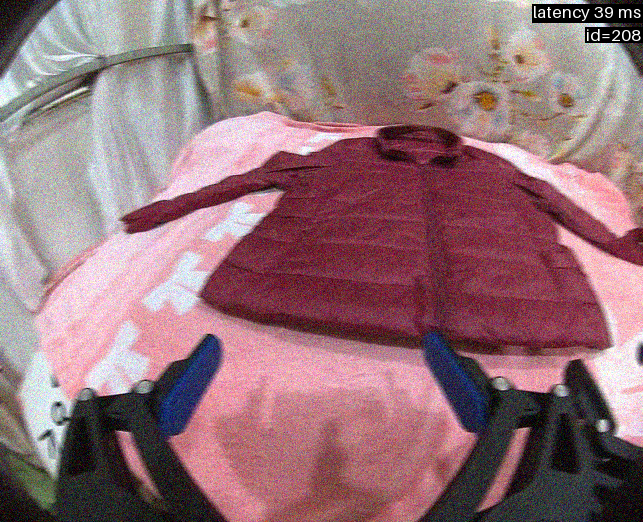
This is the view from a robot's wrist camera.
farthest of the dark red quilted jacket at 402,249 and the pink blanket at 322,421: dark red quilted jacket
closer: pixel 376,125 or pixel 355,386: pixel 355,386
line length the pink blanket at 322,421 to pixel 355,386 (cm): 4.0
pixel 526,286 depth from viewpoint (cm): 19.5
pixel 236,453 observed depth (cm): 14.4
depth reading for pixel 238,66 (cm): 57.8
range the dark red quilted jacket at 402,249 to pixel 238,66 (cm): 76.9
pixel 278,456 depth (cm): 14.3
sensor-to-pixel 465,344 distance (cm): 19.1
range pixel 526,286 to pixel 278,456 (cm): 28.4
